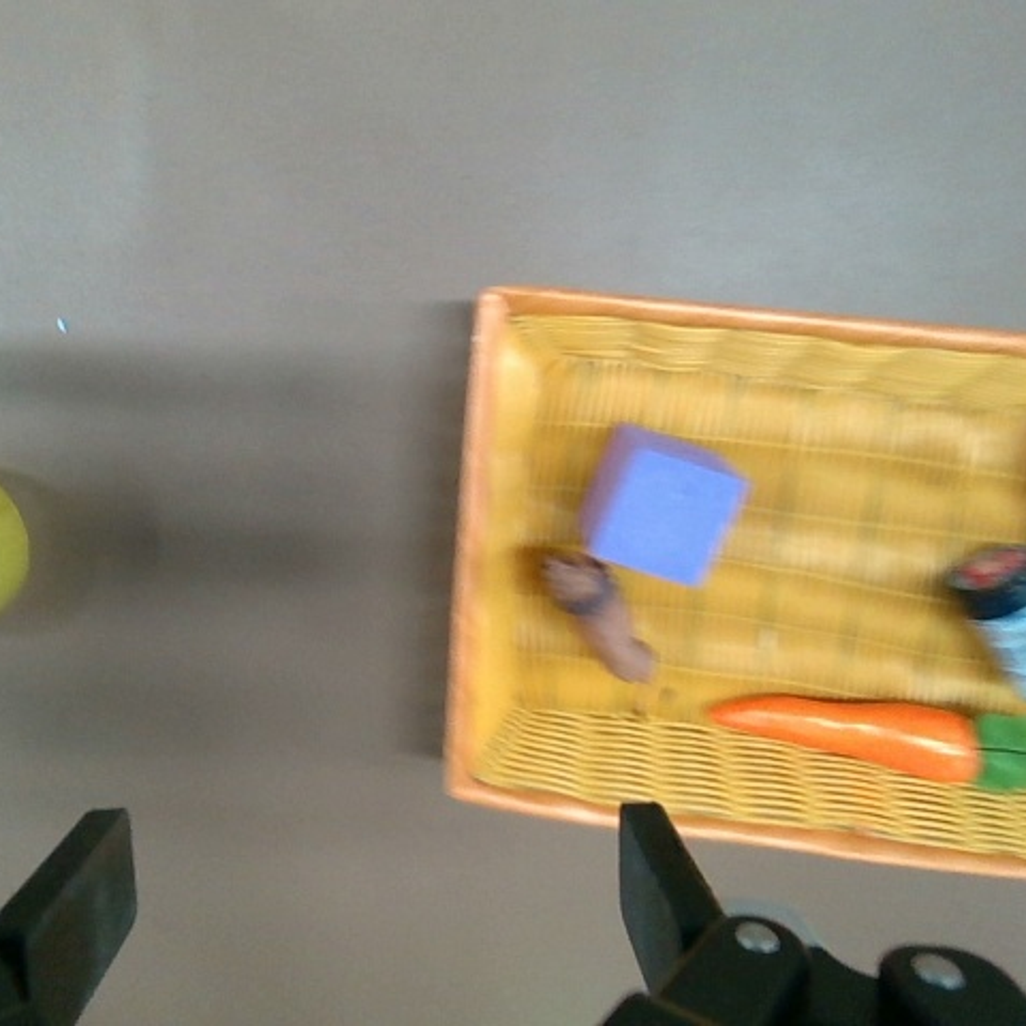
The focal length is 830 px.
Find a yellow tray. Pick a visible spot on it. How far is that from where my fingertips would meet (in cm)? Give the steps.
Where the fingertips would meet: at (380, 817), depth ≈ 16.4 cm
Yellow tray: at (883, 439), depth ≈ 45.4 cm
Ahead = object depth − fingertip depth = 45.4 − 16.4 = 29.0 cm
Right of the fingertips ≈ 25.9 cm
Down from the fingertips ≈ -10.2 cm
Straight-line distance = √(ahead² + right² + down²) = √(29.0² + 25.9² + (-10.2)²) = 40.2 cm
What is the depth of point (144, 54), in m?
0.455
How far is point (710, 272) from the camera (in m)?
0.449
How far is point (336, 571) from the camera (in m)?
0.506
